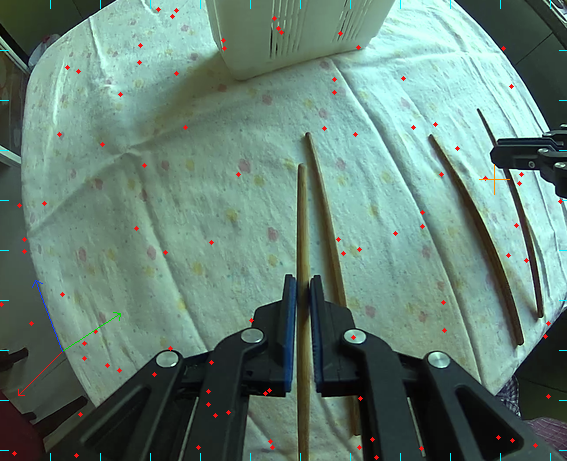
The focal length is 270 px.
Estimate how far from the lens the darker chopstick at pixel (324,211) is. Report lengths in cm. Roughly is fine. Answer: Approx. 18 cm.
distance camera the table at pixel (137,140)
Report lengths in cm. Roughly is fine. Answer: Approx. 18 cm.
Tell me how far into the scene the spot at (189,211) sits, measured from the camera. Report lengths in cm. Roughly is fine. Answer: Approx. 17 cm.
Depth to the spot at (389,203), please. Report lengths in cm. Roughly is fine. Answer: Approx. 18 cm.
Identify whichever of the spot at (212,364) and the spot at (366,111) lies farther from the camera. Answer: The spot at (366,111).
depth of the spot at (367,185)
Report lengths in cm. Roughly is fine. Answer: Approx. 18 cm.
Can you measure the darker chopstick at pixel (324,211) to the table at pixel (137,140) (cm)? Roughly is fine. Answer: Approx. 15 cm.
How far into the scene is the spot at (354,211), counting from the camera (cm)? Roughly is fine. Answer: Approx. 18 cm.
